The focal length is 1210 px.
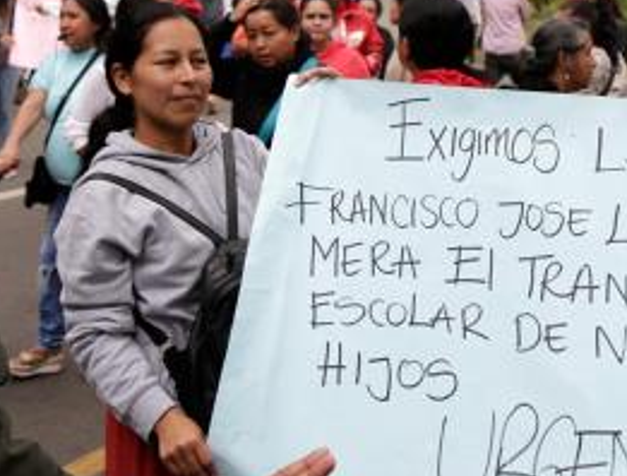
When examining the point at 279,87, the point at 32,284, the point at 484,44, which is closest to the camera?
the point at 279,87

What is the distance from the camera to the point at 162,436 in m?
2.32

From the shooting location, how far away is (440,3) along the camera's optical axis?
3.66 metres

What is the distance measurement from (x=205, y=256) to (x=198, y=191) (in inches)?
6.0

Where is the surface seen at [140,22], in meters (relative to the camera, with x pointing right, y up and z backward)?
(-0.40, 0.50, -2.75)

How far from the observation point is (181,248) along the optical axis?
249 centimetres

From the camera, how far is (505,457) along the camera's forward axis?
2077 millimetres

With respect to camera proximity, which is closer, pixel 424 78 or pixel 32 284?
pixel 424 78

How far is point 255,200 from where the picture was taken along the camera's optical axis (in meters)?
2.65

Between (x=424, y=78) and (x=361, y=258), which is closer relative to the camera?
(x=361, y=258)

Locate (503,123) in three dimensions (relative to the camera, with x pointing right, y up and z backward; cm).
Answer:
(36, 21, -226)

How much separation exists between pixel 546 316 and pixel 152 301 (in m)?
0.82

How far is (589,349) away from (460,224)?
1.10ft

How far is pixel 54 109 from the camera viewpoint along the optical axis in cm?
498

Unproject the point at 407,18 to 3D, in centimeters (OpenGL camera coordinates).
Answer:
(28, 67, -362)

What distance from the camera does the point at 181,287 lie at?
2.50m

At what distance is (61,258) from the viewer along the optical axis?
99.5 inches

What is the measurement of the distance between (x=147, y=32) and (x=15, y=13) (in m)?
6.18

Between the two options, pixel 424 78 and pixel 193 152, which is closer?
pixel 193 152

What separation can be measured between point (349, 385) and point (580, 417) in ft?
1.35

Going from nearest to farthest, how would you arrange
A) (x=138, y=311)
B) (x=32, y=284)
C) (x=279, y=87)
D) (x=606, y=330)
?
(x=606, y=330), (x=138, y=311), (x=279, y=87), (x=32, y=284)

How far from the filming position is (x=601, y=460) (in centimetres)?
202

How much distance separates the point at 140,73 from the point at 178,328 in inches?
22.8
